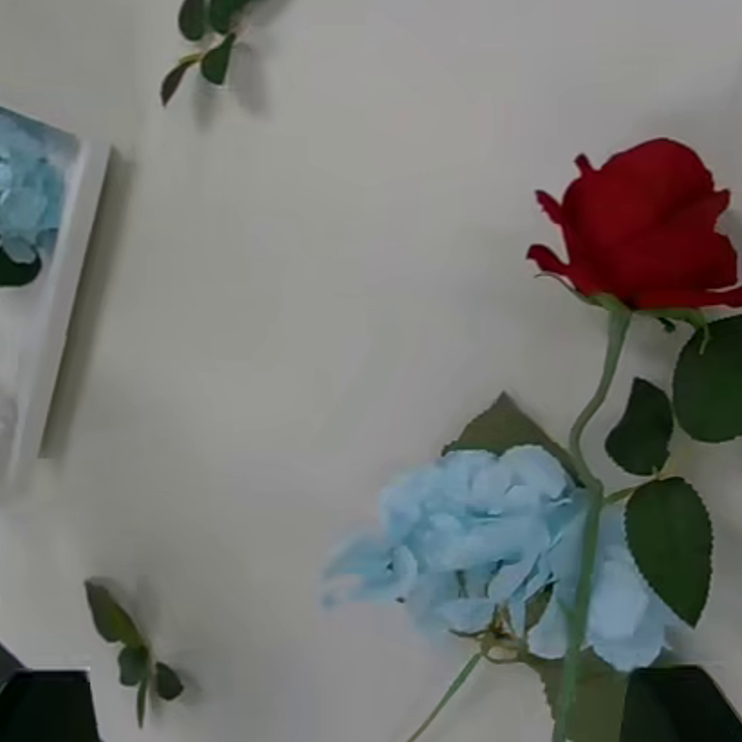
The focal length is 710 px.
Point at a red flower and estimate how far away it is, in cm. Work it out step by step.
Location: (649, 224)
Endpoints: (633, 147), (640, 310)
Apparent size = sqrt((640 - 633)^2 + (310 - 147)^2) = 163 px
Real size: about 6.3 cm
Distance from the camera = focal length * real size / apparent size = 710 * 6.3 / 163 = 27.4 cm
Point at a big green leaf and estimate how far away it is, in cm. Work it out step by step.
Location: (670, 535)
Endpoints: (669, 479), (669, 605)
Apparent size = 605 - 479 = 126 px
Real size: about 5.0 cm
Distance from the camera = focal length * real size / apparent size = 710 * 5.0 / 126 = 28.2 cm
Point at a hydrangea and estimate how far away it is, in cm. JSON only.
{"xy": [457, 542], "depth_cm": 31.7}
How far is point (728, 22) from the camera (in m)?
0.315
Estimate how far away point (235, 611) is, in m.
0.523
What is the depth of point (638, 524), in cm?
28.7
